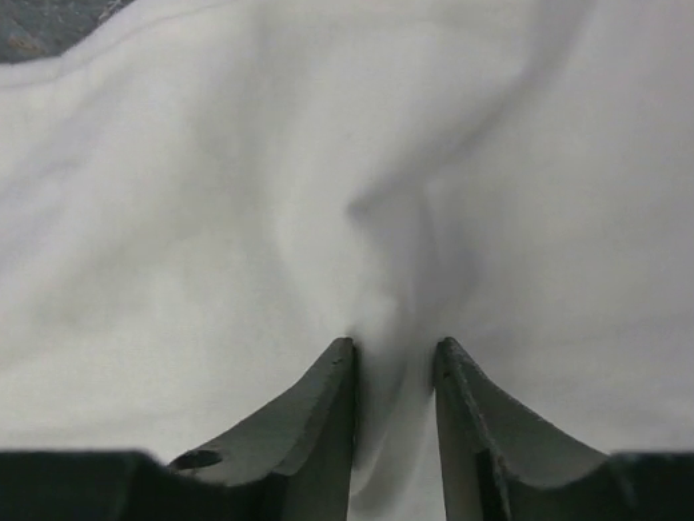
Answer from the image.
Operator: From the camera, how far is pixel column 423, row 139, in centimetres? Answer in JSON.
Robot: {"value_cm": 14.7}
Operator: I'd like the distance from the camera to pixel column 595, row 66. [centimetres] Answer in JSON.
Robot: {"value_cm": 14.6}
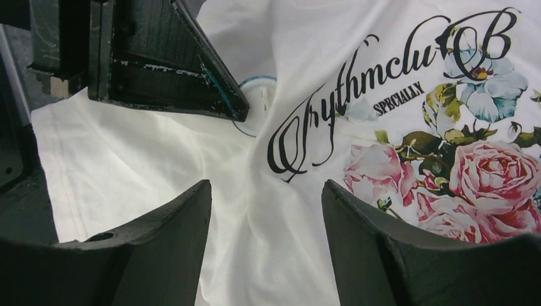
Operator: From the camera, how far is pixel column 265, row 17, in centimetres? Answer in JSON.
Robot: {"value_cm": 25.4}
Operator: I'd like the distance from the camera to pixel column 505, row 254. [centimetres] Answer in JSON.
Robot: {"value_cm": 3.8}
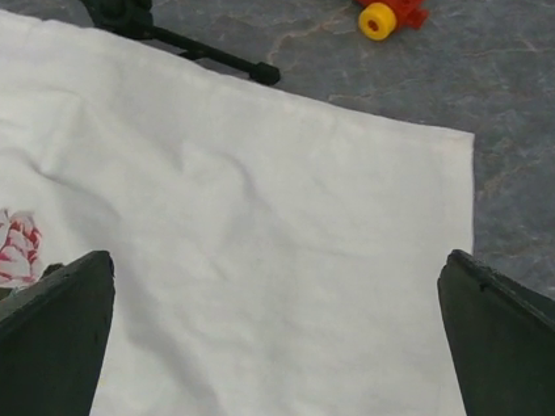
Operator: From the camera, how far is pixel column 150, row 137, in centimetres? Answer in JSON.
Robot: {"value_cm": 36.2}
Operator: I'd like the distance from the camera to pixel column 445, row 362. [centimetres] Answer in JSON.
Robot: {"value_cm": 37.0}
